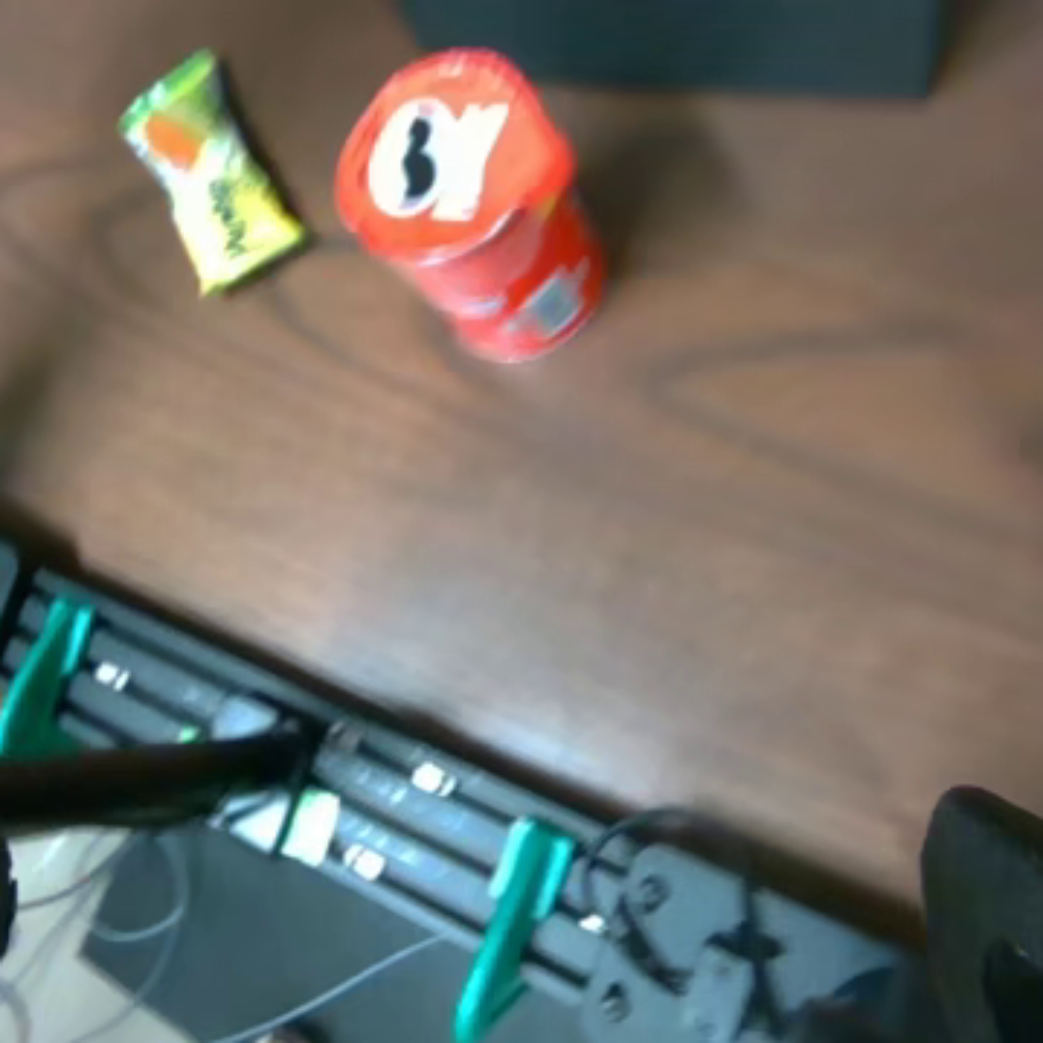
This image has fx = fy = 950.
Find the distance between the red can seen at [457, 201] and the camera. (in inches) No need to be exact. Its depth is about 12 in.
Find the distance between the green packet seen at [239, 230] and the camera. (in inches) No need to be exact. Its depth is about 17 in.
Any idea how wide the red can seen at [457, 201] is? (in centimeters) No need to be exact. Maybe 6 cm.
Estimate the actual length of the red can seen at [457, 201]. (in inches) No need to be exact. Approximately 4 in.
